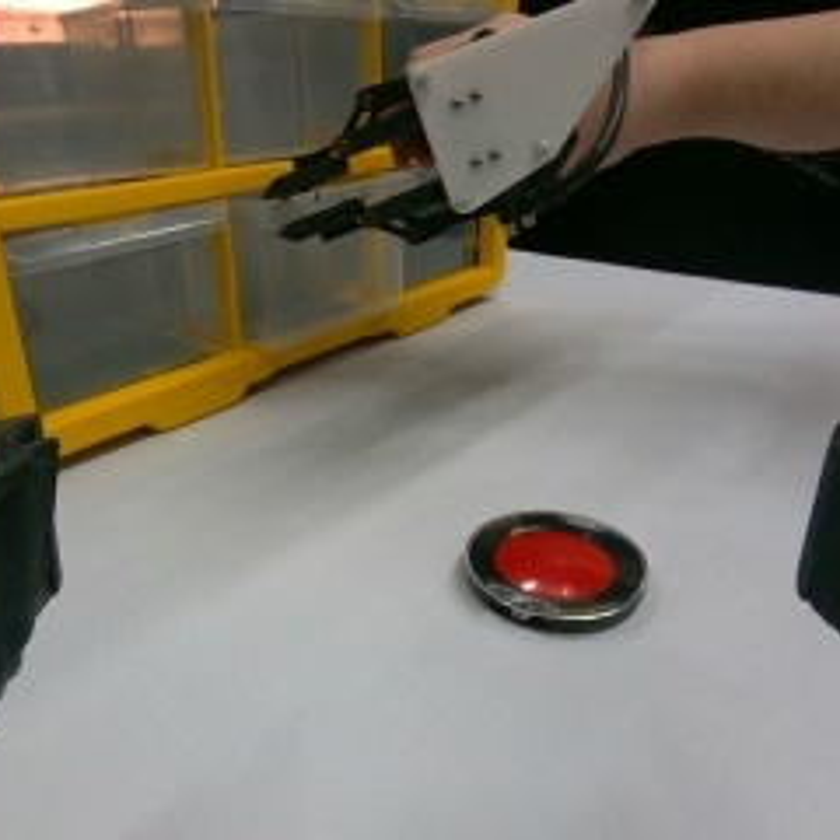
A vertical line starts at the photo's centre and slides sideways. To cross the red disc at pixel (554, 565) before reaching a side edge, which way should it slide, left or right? Right.
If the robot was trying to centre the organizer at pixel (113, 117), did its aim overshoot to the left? No.
